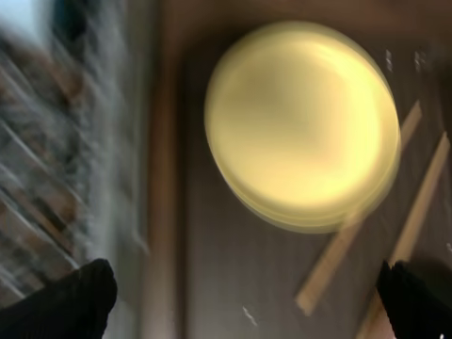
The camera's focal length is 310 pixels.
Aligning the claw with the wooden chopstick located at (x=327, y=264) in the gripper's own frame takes 76mm right and 135mm down.
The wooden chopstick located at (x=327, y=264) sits 289mm from the camera.
